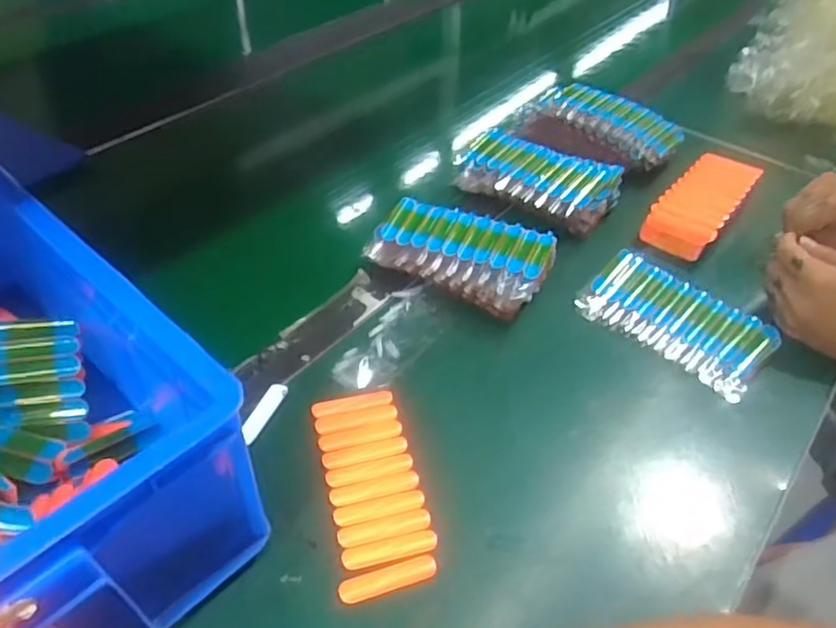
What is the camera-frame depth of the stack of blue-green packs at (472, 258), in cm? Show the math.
Edge pixels: (388, 215), (543, 283)
True span parallel to the image plane ≈ 15.9 cm
Span in the image = √((543 − 388)² + (283 − 215)²) = 169 px
Focal length ≈ 650 px
Distance = focal length × true span / span in the image = 650 × 15.9 / 169 = 61.2 cm
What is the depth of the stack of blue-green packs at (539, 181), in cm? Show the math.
Edge pixels: (456, 157), (614, 207)
True span parallel to the image plane ≈ 17.9 cm
Span in the image = √((614 − 456)² + (207 − 157)²) = 166 px
Distance = focal length × true span / span in the image = 650 × 17.9 / 166 = 70.1 cm
